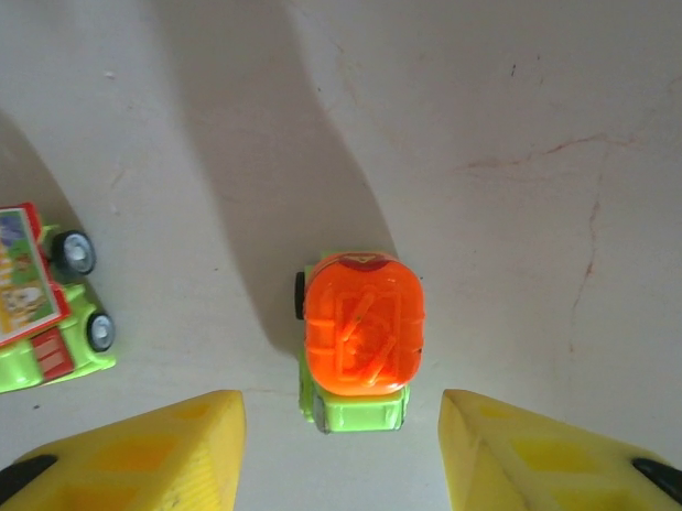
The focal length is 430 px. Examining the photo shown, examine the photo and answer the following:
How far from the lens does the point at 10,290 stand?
0.094 metres

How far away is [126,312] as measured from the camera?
0.125 meters

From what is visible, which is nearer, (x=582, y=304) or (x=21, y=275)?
(x=21, y=275)

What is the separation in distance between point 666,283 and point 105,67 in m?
0.164

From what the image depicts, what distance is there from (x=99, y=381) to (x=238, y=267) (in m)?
0.057

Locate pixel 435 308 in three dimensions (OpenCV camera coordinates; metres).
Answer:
(0.027, 0.015, 0.122)

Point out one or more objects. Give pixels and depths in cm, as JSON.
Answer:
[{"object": "orange car", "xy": [359, 329], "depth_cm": 8.7}, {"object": "sticker car", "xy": [31, 296], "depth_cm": 10.0}]

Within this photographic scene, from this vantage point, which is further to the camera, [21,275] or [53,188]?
[53,188]

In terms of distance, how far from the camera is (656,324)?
0.121 metres

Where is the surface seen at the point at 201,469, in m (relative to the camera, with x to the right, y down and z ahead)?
(-0.022, 0.033, 0.067)

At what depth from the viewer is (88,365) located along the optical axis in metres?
0.114

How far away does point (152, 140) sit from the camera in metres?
0.118

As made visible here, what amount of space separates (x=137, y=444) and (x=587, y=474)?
0.069 metres

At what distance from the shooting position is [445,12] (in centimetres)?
11.1

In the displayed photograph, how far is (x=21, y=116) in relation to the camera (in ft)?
0.386

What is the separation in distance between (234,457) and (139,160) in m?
0.082

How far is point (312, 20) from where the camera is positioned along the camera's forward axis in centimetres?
11.2
